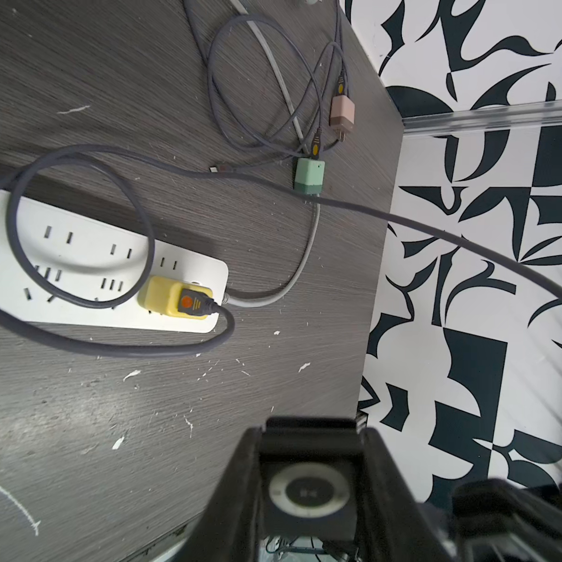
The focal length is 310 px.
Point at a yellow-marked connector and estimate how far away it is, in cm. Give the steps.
Pixel: (167, 297)
Edge pixels: (170, 315), (178, 281)
Apparent span = √((178 − 170)² + (315 − 281)²) = 35 px
Physical span ≈ 2.6 cm
Distance from the camera = focal length × physical span ÷ apparent span = 310 × 2.6 ÷ 35 = 23.0 cm
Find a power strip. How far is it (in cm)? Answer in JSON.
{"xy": [86, 254], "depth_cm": 22.3}
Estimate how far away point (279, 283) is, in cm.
46.5
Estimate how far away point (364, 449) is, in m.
0.07
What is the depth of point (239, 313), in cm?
40.1
